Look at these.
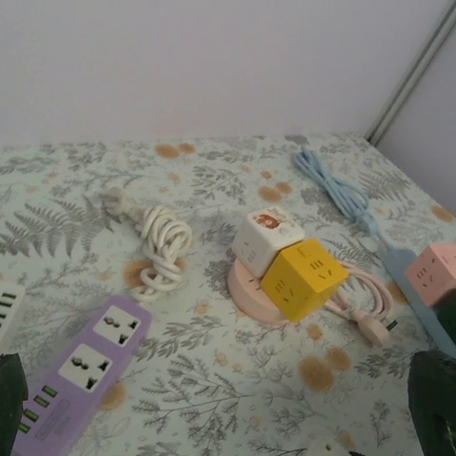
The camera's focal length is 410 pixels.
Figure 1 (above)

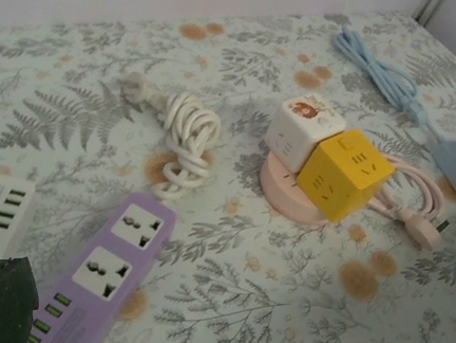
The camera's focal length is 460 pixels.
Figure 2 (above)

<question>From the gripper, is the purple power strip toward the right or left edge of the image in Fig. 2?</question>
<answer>left</answer>
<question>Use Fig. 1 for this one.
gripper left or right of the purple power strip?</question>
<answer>right</answer>
